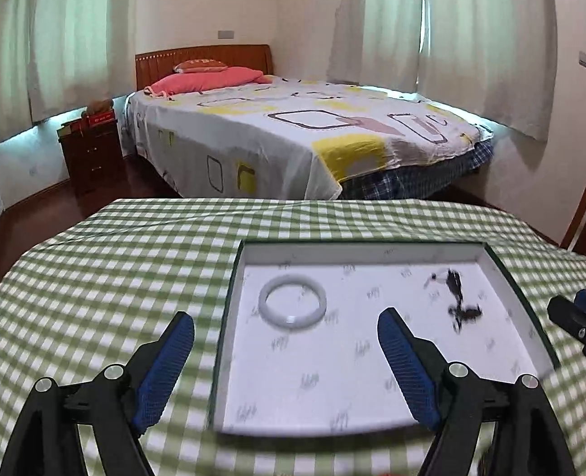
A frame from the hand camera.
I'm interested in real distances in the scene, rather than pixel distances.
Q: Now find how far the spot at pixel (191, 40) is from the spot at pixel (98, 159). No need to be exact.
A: About 134 cm.
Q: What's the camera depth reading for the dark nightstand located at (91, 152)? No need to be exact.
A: About 150 cm.
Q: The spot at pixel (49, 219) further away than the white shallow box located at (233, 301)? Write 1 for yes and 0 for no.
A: 1
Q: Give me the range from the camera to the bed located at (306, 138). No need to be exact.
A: About 55 cm.
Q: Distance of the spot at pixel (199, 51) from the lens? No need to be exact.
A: About 195 cm.
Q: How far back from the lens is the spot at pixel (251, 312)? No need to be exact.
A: About 27 cm.
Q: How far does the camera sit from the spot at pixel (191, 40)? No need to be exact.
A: About 190 cm.
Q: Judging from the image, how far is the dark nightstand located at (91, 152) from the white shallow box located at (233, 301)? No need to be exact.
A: About 196 cm.
